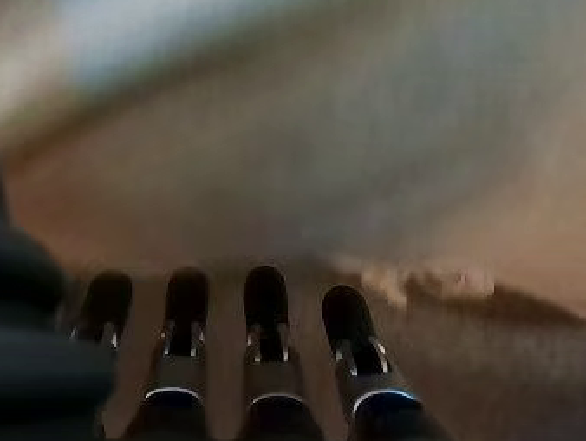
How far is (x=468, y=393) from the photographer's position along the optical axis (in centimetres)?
32.6

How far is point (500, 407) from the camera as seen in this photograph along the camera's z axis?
32.5 centimetres

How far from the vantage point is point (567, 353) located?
317mm

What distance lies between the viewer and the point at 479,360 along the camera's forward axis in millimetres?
324
